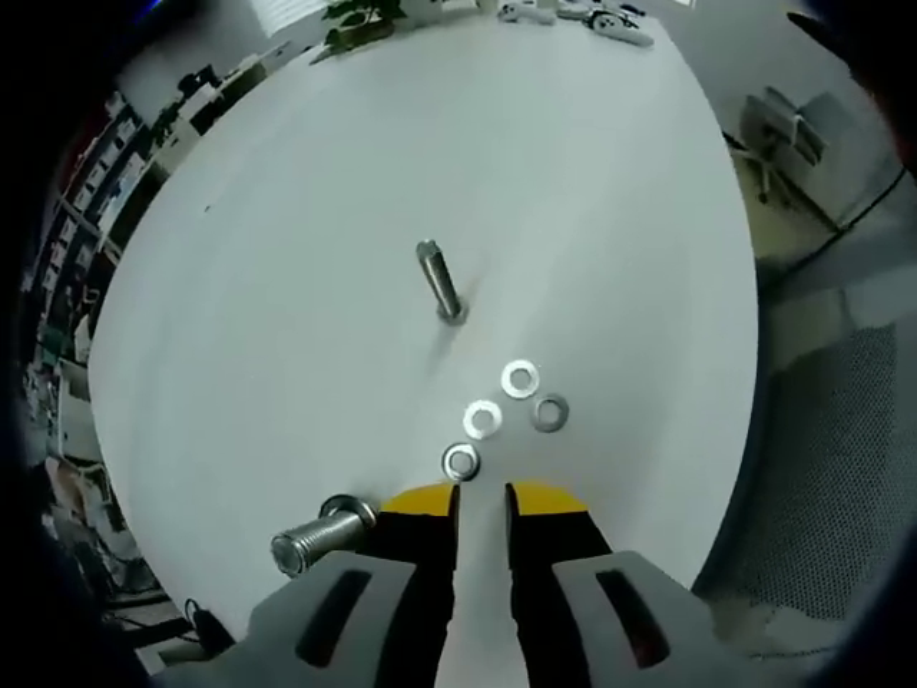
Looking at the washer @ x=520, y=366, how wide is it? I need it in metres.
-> 0.019m.
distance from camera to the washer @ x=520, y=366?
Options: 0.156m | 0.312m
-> 0.156m
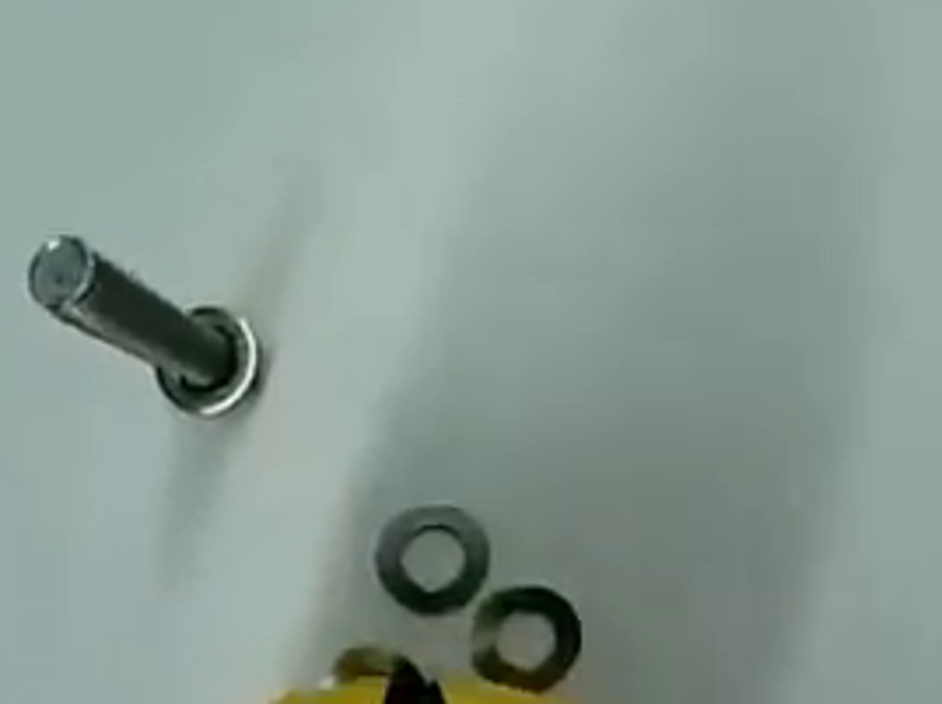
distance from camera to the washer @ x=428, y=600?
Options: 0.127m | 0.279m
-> 0.127m
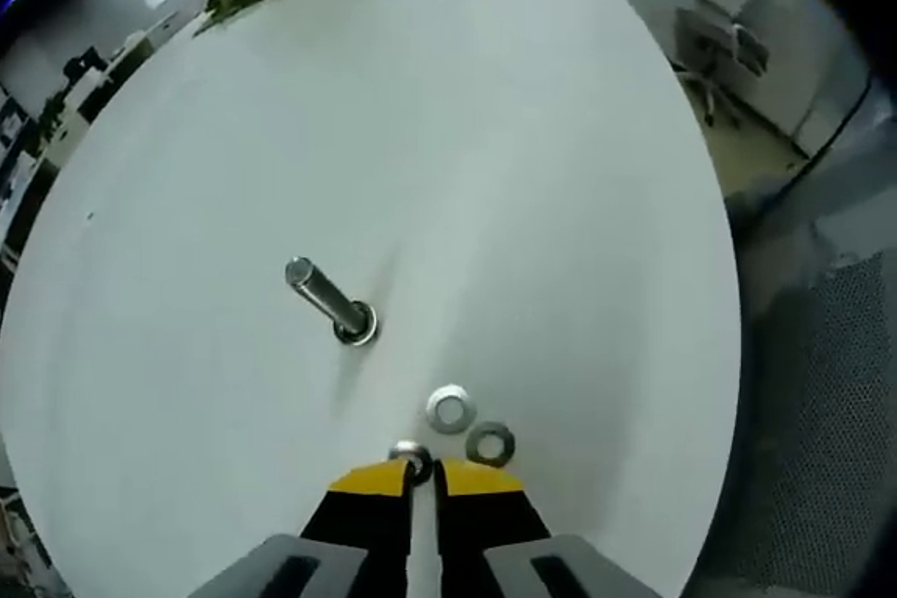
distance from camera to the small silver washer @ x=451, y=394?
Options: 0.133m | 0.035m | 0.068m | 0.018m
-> 0.133m
